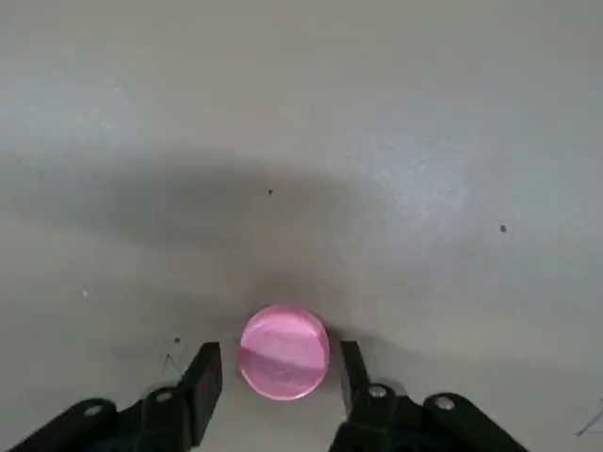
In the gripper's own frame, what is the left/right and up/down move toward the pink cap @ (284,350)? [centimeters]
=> 0.1 cm to the right and 0.6 cm up
